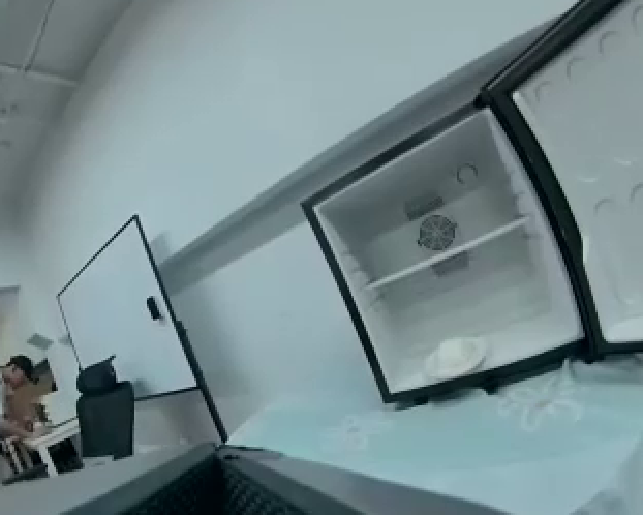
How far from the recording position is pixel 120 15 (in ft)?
4.82

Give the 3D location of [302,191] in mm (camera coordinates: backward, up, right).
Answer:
(-1306, 273, -70)

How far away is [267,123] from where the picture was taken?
120.4cm

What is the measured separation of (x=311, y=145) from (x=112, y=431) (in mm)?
1509

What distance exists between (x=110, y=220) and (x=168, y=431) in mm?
1485

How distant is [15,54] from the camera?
118.8 centimetres

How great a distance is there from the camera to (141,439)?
73.32 inches

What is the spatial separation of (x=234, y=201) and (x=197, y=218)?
224 mm

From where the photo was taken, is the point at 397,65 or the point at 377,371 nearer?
the point at 377,371

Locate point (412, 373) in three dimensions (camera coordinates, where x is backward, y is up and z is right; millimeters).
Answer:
(-661, -239, 202)

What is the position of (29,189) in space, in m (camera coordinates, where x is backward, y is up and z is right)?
(-2.107, 0.763, -2.685)

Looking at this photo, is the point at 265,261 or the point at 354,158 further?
the point at 265,261

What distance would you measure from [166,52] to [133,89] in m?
0.31

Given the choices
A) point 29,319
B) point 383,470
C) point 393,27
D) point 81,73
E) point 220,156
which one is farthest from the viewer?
point 29,319

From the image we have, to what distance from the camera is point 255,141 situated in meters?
1.23

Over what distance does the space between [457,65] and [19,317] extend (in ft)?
12.47

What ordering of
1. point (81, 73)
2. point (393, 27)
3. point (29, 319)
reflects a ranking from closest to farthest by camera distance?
point (393, 27) → point (81, 73) → point (29, 319)

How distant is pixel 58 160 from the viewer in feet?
6.03

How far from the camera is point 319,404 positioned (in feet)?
2.72

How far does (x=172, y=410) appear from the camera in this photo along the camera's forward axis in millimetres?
1695

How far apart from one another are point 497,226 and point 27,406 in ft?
9.67

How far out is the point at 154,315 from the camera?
1266mm

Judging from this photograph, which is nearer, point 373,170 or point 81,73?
point 373,170
